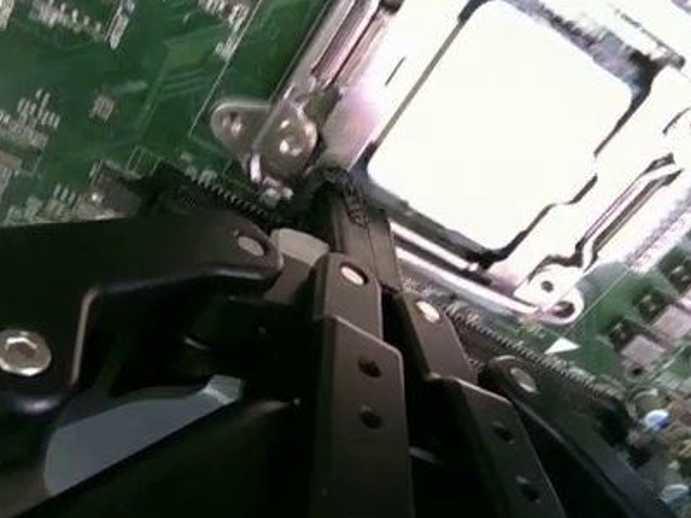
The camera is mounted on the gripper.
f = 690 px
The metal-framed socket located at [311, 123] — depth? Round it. Somewhere near 14 cm.
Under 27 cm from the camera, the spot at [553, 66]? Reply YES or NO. YES
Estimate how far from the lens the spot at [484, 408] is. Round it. Looks like 10 cm.
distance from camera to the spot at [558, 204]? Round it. The camera is 16 cm from the spot at [558, 204].
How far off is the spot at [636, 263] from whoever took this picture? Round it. That's 17 cm.
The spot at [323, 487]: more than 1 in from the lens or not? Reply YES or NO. YES
